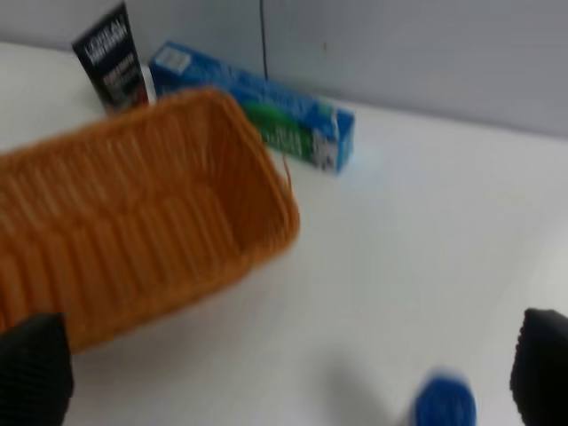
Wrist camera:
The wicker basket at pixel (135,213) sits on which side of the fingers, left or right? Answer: Left.
